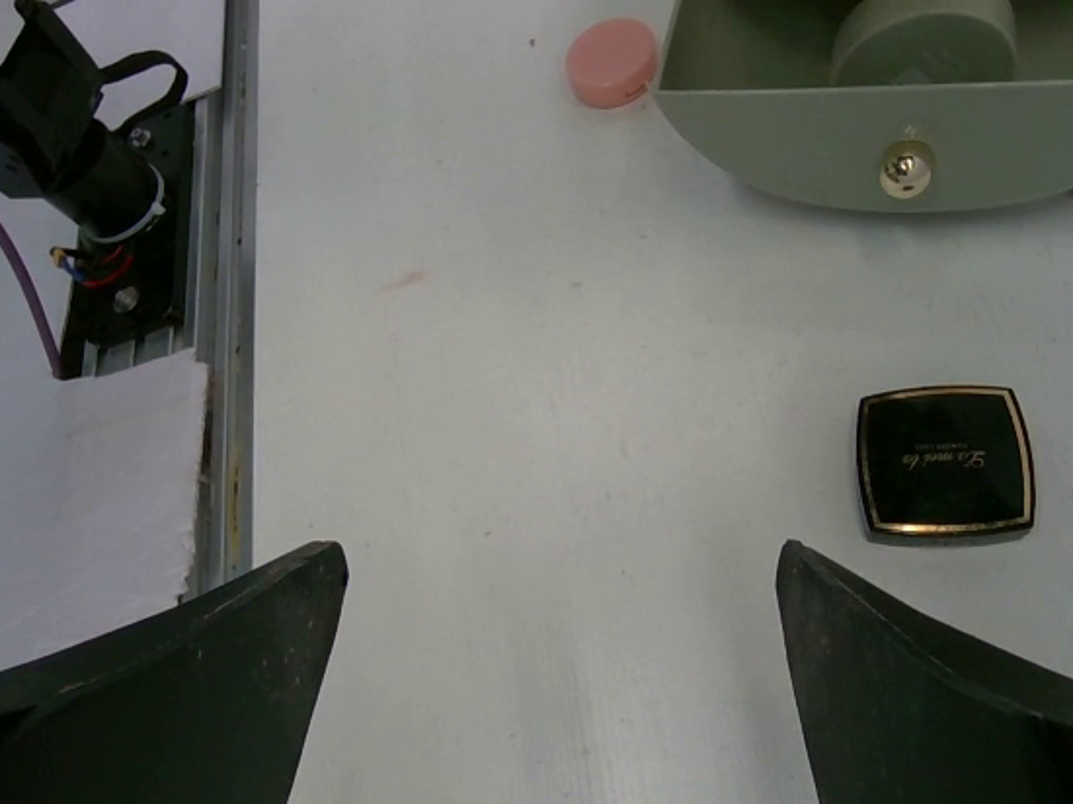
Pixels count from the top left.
Query: open gripper how much for the black-gold square compact? Roughly is fine.
Result: 66 mm
Query: Edge to edge, how wide is the metal knob at (910, 160)? Roughly is fine.
Result: 20 mm
